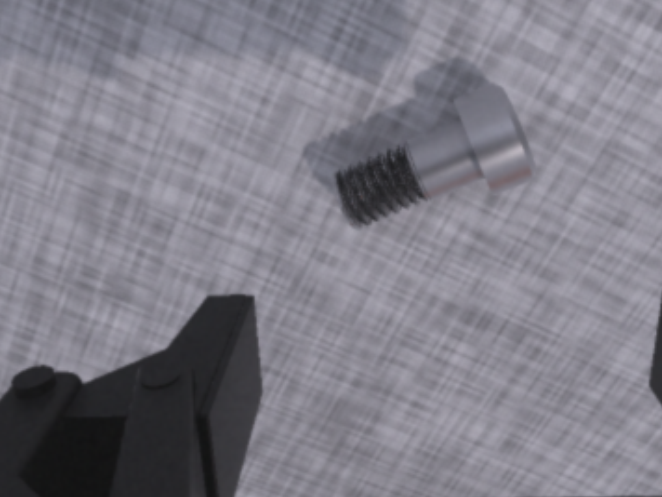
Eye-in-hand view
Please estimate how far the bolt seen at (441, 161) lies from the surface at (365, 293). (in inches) It's about 2.6 inches.
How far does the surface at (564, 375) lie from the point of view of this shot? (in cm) 23.6 centimetres, roughly.
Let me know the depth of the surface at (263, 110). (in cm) Maybe 20.0 centimetres.
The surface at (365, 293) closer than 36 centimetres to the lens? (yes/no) Yes
